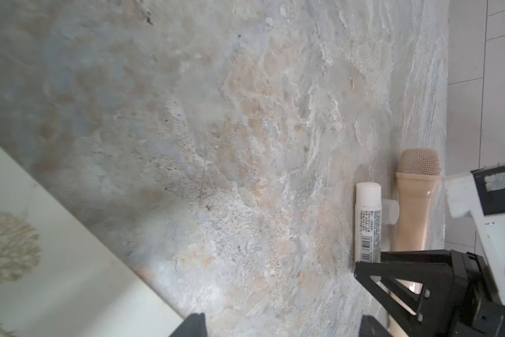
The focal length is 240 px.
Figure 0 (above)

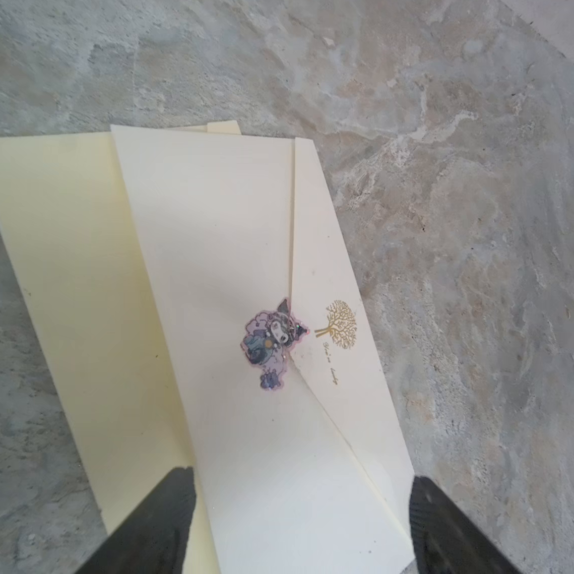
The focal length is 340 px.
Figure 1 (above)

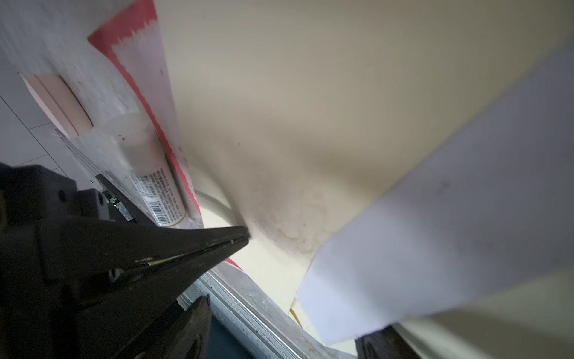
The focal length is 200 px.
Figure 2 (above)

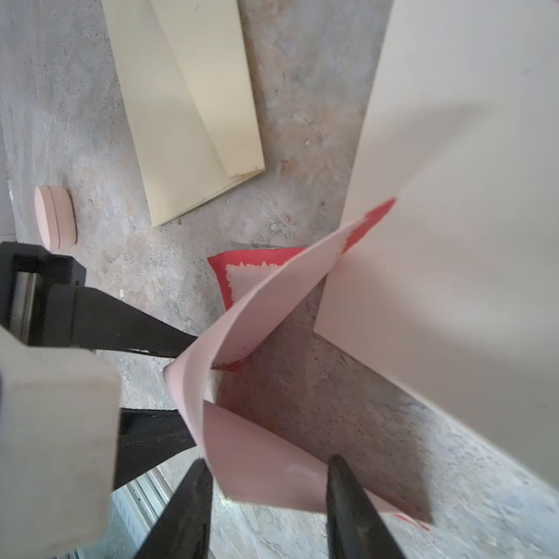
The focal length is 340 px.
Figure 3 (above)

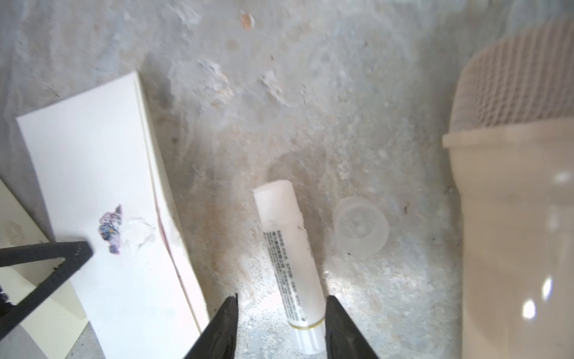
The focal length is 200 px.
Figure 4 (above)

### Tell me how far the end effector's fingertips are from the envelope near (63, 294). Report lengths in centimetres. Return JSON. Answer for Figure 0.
{"result_cm": 8.8}

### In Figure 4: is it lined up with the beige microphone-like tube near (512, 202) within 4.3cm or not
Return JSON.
{"result": false}

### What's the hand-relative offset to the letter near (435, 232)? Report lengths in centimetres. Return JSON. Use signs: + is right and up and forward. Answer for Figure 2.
{"right_cm": 4.3, "up_cm": 5.5, "forward_cm": -1.8}

